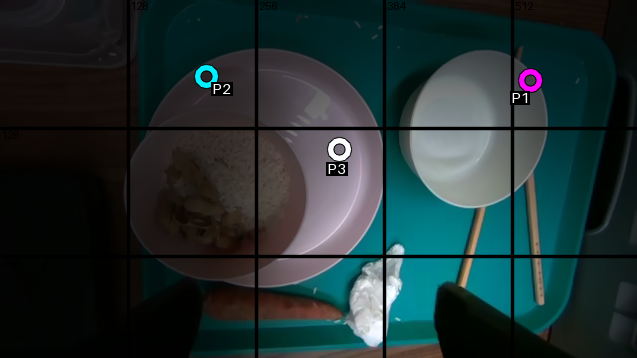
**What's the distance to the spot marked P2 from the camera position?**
9.3 in

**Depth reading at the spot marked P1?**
9.7 in

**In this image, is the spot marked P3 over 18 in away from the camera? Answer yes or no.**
no

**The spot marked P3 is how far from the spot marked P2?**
4.6 in

